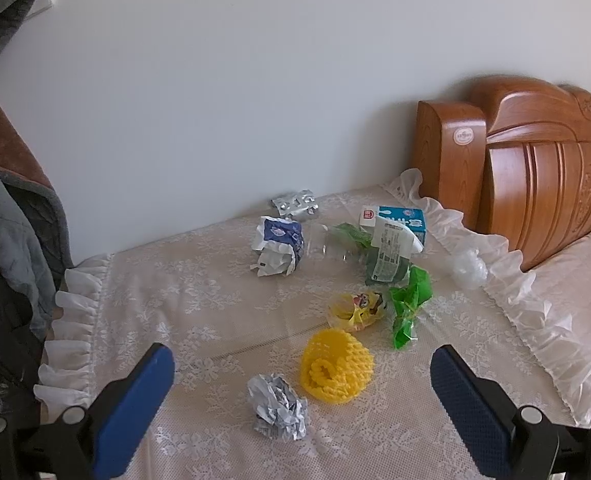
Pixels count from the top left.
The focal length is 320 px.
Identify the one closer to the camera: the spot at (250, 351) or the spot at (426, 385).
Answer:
the spot at (426, 385)
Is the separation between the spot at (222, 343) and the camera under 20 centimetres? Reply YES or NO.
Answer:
NO
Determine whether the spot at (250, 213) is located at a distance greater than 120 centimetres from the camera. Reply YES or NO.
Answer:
NO
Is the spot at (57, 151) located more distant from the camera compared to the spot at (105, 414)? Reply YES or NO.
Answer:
YES
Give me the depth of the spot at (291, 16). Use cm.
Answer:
43.4 centimetres
